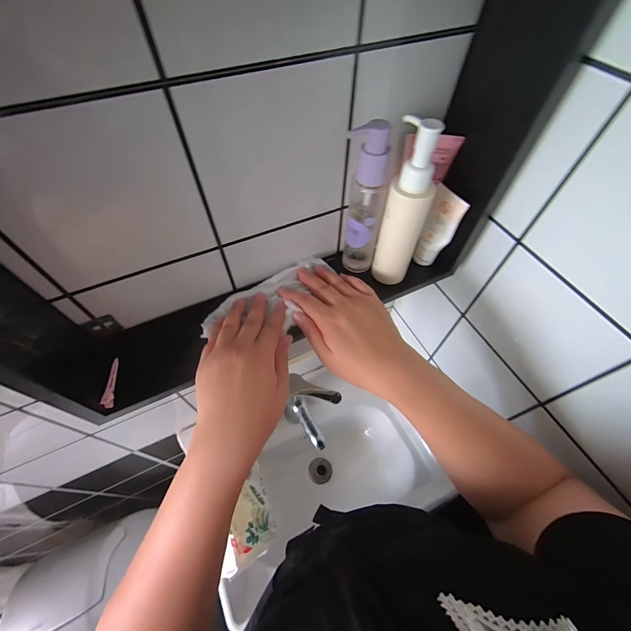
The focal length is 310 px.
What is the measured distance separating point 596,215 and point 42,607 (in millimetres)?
1115

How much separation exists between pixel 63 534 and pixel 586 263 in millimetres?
1575

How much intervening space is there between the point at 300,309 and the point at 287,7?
29.5 centimetres

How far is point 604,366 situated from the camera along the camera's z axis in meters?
0.307

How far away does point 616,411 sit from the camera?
315 mm

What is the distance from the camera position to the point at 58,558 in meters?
0.760

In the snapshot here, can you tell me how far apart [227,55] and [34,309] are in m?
0.301

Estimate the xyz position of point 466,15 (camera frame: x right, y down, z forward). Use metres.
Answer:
(0.147, -0.292, 0.299)

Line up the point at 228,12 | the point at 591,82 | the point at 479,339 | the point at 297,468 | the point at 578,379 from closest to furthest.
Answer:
1. the point at 591,82
2. the point at 228,12
3. the point at 578,379
4. the point at 479,339
5. the point at 297,468

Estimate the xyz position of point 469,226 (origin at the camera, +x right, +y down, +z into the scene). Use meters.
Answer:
(0.174, -0.101, 0.347)

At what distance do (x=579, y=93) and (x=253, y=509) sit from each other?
0.704 m

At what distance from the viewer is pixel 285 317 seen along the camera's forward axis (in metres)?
0.353

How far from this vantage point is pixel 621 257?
33.8 cm

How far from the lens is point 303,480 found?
0.783 m

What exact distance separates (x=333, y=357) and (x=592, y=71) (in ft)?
1.006

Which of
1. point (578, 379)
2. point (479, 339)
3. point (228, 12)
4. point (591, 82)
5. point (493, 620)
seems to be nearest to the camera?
point (493, 620)

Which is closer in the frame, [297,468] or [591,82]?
[591,82]

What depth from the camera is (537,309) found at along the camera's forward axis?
0.351m

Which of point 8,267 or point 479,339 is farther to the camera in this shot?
point 479,339

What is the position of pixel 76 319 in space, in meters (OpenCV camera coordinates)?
(-0.251, 0.004, 0.322)

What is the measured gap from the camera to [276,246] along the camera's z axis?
1.490ft

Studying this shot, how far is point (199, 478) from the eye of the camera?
0.869 ft

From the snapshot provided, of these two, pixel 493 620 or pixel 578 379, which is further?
pixel 578 379
